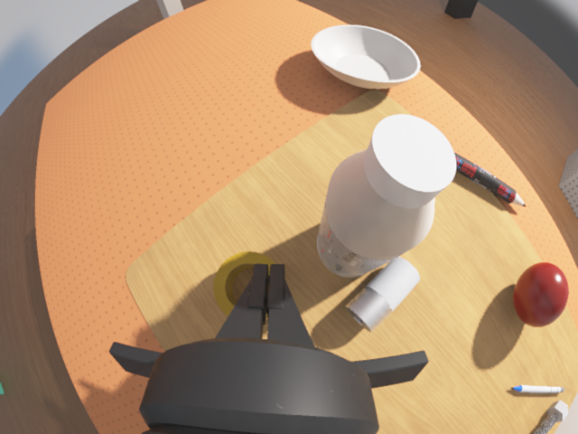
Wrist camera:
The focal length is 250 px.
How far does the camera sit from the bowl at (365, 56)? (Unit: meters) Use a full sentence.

The bowl at (365, 56) has a depth from the camera of 0.258 meters.

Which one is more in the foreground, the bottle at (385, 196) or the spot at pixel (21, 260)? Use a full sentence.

Between the bottle at (385, 196) and the spot at pixel (21, 260), the one closer to the camera is the bottle at (385, 196).

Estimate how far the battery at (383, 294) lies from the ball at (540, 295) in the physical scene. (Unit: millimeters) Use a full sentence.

The segment joining the ball at (540, 295) and the battery at (383, 294) has a length of 138 millimeters.

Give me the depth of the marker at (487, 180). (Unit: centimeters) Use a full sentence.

Seen from the camera, the marker at (487, 180) lies at a depth of 18.1 centimeters.

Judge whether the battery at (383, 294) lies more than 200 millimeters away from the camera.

no

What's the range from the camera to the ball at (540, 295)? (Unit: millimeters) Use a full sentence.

Along the camera's viewing axis, the ball at (540, 295) is 113 millimeters out.

